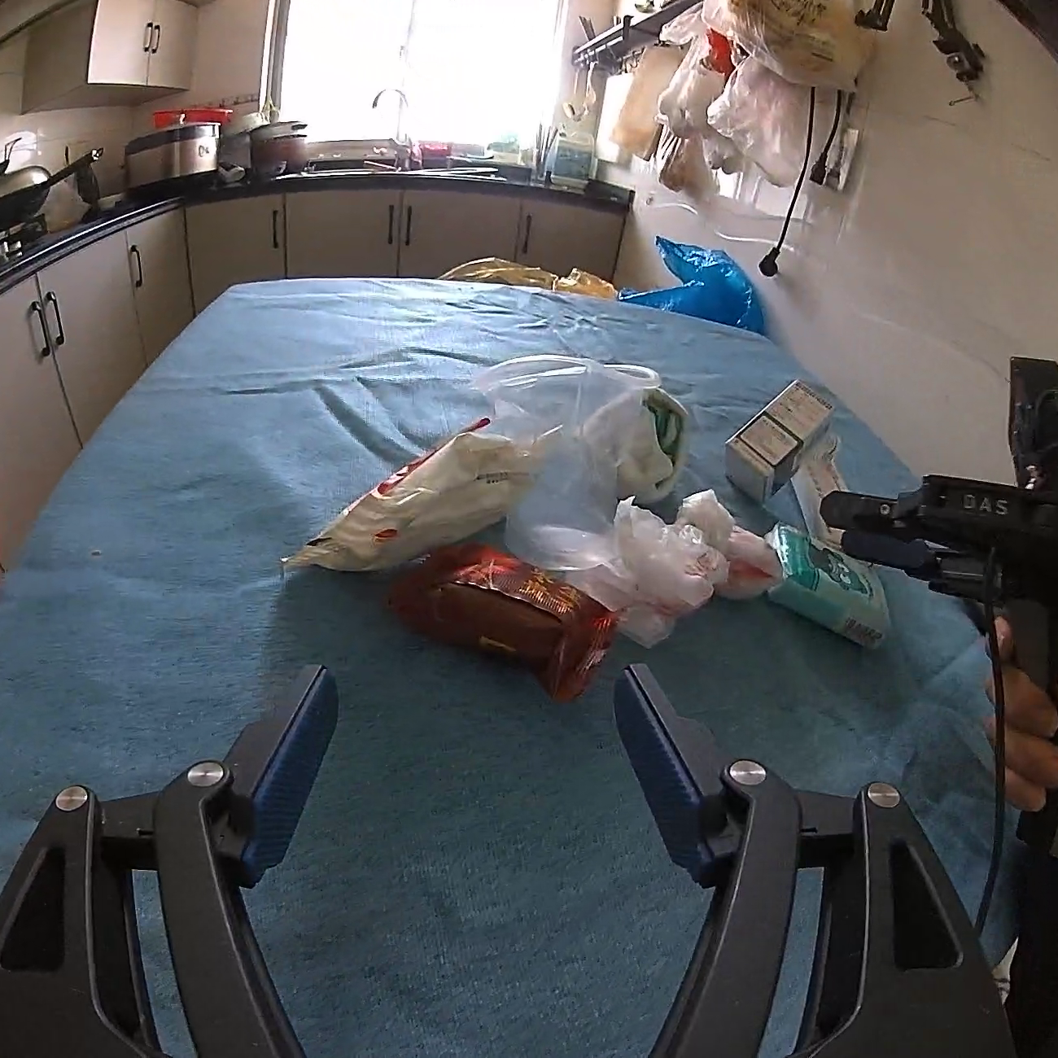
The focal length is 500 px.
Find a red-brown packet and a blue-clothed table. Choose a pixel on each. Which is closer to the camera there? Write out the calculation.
Red-brown packet: at (513, 611), depth: about 15.6 cm
Blue-clothed table: at (220, 505), depth: about 21.5 cm
Depths: 15.6 < 21.5
Closer to the camera: red-brown packet
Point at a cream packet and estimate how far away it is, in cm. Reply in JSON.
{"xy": [432, 497], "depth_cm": 17.1}
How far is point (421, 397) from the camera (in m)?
0.308
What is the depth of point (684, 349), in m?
0.462
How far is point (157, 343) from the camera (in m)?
1.197
